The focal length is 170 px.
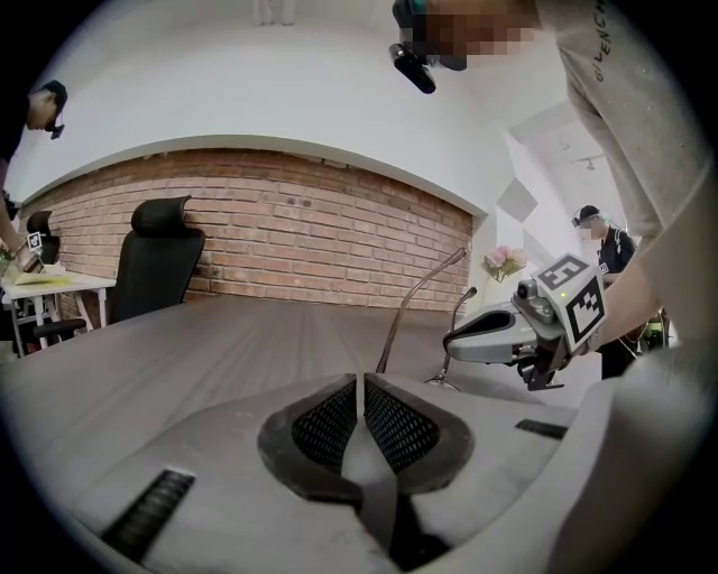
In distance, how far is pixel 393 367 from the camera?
0.831 feet

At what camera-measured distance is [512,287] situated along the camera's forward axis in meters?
0.92

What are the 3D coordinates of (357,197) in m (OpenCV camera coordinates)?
(-0.016, -0.443, 0.789)

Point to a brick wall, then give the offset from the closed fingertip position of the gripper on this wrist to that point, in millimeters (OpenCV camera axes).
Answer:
(314, 241), offset (-216, -258, 631)

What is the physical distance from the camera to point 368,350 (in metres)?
0.31

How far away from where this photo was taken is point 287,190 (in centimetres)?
68.5

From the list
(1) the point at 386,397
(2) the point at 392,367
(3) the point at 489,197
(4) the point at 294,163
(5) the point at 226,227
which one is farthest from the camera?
(3) the point at 489,197

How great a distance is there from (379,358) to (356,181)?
832 millimetres

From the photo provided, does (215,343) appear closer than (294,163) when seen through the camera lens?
Yes

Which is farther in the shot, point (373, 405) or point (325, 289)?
point (325, 289)

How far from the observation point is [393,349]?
32.6 centimetres

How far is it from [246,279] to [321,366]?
2.067 feet

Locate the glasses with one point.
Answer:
(394, 322)

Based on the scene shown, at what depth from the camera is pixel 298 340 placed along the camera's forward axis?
12.25 inches

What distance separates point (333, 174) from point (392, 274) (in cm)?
58.8

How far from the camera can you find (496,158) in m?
0.79

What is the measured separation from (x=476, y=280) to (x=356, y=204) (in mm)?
900

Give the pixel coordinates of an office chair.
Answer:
(156, 262)

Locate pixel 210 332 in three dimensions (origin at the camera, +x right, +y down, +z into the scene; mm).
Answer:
(-292, 90, 260)

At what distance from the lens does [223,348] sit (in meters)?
0.22
